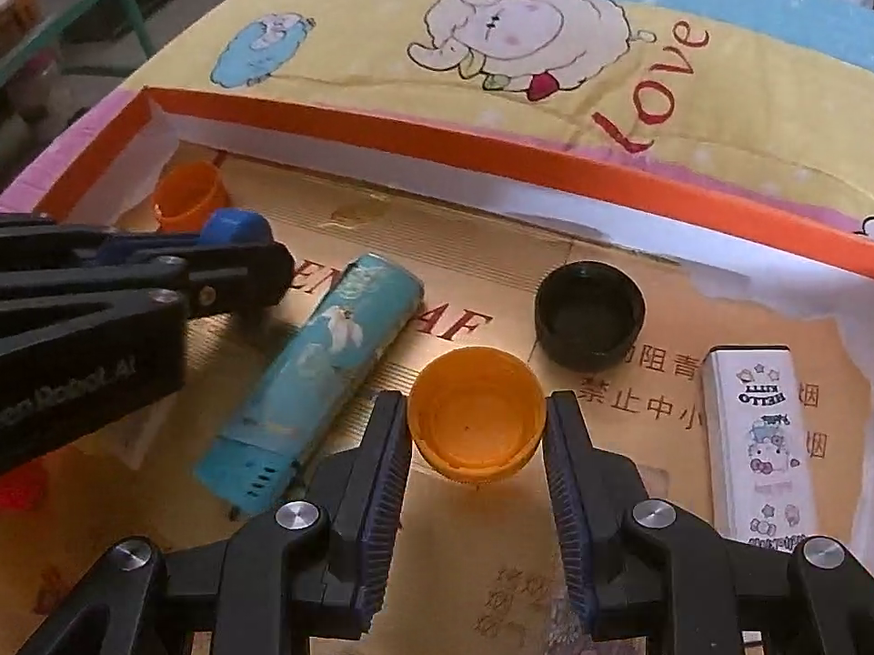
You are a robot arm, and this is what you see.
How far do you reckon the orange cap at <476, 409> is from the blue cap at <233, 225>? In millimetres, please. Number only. 89
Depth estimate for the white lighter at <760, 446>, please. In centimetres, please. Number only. 12.0
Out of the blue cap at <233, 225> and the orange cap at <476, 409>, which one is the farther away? blue cap
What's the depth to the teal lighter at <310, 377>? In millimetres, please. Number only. 138
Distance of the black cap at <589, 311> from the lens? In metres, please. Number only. 0.152
